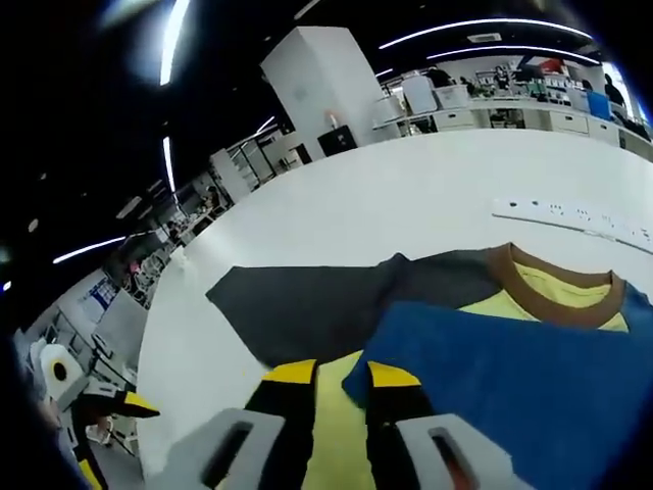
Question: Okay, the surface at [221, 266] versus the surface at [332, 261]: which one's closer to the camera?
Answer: surface at [332, 261]

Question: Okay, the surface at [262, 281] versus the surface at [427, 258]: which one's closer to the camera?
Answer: surface at [427, 258]

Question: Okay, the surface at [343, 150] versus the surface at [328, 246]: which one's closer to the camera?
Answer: surface at [328, 246]

